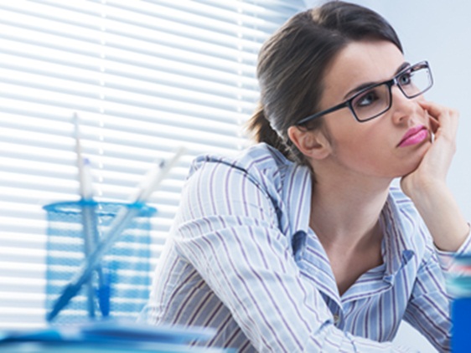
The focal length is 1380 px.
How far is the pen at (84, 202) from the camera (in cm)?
132.4
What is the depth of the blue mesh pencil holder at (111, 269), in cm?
134.9
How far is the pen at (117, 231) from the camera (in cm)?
130.1
